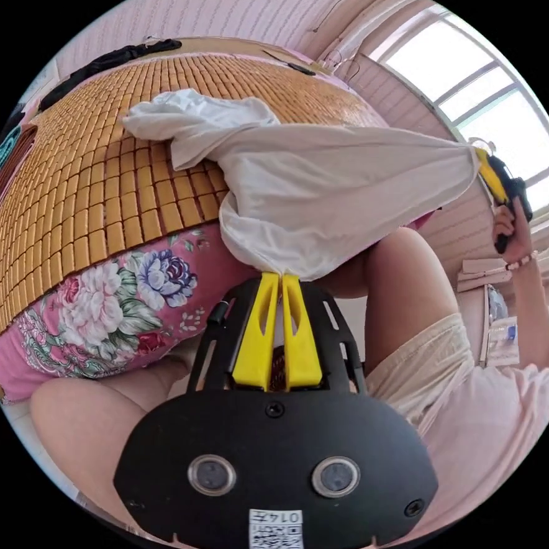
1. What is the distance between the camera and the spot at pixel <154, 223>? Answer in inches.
6.9
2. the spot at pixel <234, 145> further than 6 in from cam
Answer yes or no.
Yes.
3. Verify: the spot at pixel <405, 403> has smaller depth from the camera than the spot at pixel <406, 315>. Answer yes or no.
Yes.
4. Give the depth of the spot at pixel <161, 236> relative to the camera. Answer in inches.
6.9
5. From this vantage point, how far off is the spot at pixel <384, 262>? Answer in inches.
13.3
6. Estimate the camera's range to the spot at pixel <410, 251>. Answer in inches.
11.9
